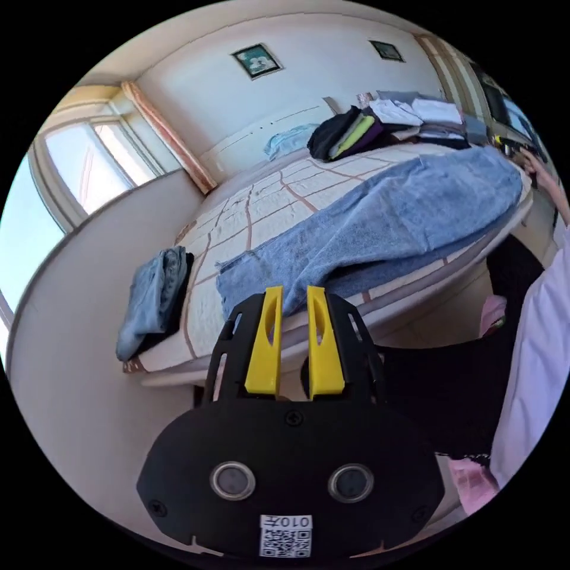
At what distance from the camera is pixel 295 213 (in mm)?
547

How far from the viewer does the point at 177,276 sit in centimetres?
58.3

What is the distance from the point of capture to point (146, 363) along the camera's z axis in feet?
1.616

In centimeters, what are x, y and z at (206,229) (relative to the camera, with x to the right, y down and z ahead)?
(-50.2, -39.2, 94.8)

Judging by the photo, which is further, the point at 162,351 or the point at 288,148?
the point at 288,148

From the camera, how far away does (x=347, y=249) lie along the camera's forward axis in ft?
1.109

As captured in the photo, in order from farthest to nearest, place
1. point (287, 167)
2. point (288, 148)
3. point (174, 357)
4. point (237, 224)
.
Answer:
point (288, 148)
point (287, 167)
point (237, 224)
point (174, 357)

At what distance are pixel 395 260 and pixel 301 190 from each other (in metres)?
0.562

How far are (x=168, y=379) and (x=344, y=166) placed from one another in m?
1.337

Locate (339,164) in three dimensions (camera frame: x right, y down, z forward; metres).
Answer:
(0.297, -0.700, 0.740)

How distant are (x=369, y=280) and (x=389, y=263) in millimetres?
61

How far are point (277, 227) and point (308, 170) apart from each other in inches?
24.84

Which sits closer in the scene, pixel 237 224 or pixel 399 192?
pixel 399 192

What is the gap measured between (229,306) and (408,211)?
1.628 ft

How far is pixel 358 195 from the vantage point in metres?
0.400

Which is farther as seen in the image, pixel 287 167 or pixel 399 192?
pixel 287 167

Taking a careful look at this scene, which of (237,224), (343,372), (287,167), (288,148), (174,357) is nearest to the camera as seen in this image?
(343,372)

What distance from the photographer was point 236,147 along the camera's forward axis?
2.082 metres

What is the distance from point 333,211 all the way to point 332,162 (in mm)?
716

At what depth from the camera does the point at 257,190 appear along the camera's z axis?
1.004 metres

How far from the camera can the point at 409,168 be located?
0.356m

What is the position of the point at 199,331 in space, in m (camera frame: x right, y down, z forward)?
(-0.248, 0.113, 0.434)

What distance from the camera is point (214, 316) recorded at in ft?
1.417
